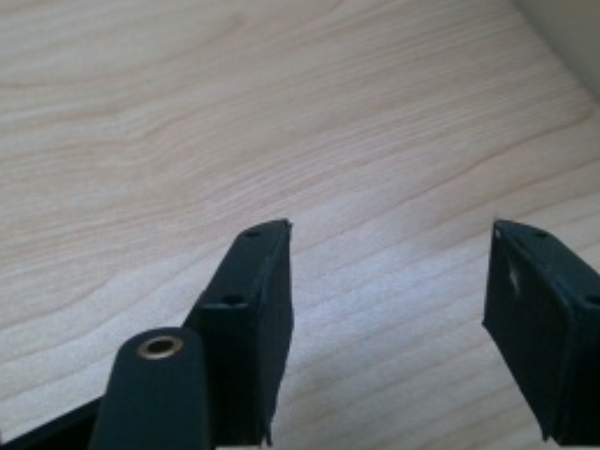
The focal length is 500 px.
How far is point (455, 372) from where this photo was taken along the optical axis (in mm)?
118

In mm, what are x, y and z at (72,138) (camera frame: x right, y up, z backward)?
(-73, 28, -169)

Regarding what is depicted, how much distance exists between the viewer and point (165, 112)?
17.2cm

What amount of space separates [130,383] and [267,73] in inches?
5.39

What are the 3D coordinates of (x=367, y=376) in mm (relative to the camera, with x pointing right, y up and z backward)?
(16, -37, -120)

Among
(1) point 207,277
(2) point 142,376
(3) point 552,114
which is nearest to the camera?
(2) point 142,376

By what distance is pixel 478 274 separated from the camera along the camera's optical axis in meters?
0.131

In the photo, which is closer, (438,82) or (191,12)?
(438,82)

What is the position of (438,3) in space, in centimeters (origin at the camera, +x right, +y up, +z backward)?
(5.5, 8.6, -19.3)

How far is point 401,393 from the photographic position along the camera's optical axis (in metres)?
0.117

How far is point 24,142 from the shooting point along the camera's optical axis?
170mm

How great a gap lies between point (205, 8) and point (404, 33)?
79 mm

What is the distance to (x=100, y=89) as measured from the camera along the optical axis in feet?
0.591

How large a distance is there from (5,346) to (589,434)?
5.23 inches

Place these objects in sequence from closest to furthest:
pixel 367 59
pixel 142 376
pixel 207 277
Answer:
1. pixel 142 376
2. pixel 207 277
3. pixel 367 59

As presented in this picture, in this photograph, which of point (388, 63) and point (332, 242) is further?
point (388, 63)

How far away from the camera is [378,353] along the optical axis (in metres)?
0.122

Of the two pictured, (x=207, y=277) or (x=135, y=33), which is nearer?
(x=207, y=277)

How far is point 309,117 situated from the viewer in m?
0.166

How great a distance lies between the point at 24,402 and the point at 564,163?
16.1cm

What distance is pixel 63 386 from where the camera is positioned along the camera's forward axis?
4.93 inches

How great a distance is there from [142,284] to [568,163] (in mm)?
130

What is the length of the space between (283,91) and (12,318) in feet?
0.347
